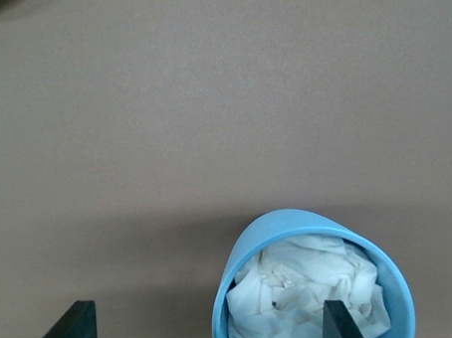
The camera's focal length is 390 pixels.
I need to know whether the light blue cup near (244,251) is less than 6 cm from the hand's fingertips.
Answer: Yes
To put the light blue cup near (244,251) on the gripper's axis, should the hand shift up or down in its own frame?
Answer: Up
